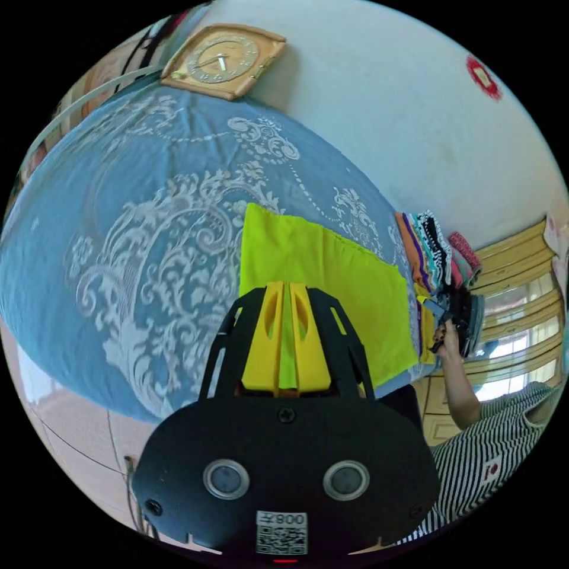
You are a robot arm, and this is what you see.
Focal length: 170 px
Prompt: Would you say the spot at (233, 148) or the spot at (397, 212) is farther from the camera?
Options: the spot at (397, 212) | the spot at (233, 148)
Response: the spot at (397, 212)

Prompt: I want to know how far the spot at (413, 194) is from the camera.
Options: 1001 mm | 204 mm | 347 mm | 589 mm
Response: 1001 mm

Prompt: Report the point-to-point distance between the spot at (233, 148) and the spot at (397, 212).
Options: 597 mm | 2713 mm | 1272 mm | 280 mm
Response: 1272 mm

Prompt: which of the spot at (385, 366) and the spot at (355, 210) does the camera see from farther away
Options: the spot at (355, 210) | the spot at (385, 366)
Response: the spot at (355, 210)

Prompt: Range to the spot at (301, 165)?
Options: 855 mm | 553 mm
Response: 553 mm

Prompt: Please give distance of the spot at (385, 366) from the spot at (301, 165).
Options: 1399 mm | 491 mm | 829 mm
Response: 829 mm

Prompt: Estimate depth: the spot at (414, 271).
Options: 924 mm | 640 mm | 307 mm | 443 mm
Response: 924 mm

